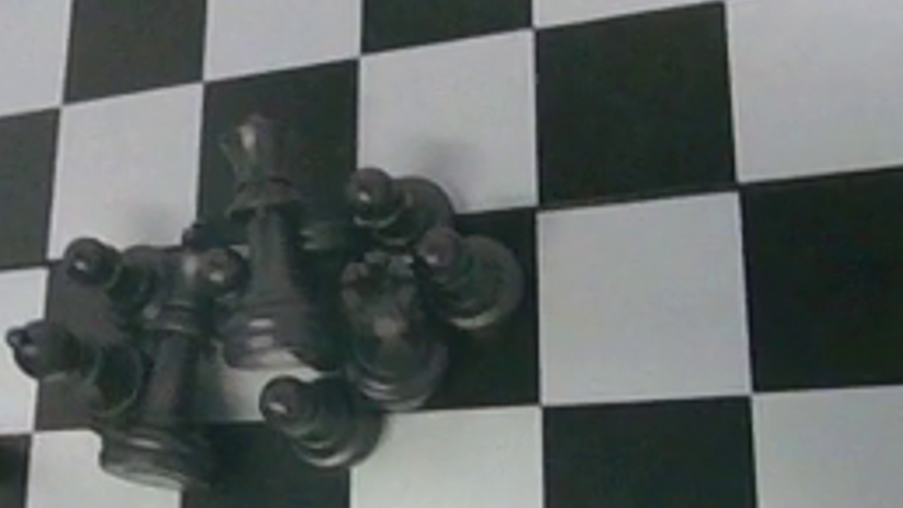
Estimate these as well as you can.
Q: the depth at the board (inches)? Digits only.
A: 8.6
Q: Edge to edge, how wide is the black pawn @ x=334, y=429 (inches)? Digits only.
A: 0.5
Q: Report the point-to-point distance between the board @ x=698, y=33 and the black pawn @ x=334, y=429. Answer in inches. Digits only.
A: 3.4
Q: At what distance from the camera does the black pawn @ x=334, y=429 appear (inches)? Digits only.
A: 8.5
